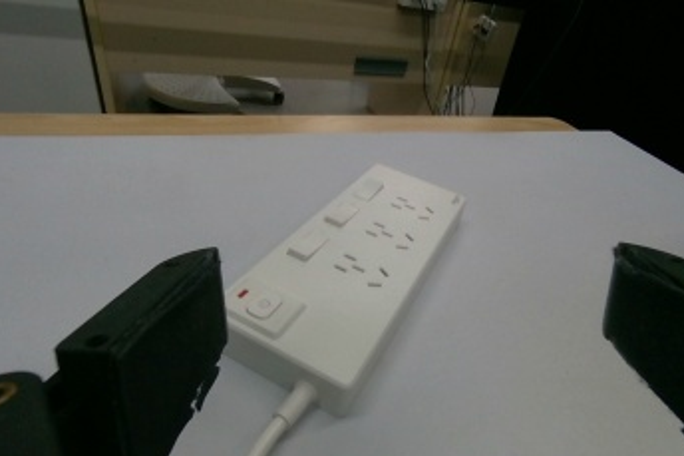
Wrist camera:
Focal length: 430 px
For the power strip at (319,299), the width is 85 millimeters.
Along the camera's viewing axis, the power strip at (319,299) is 239 millimeters out.
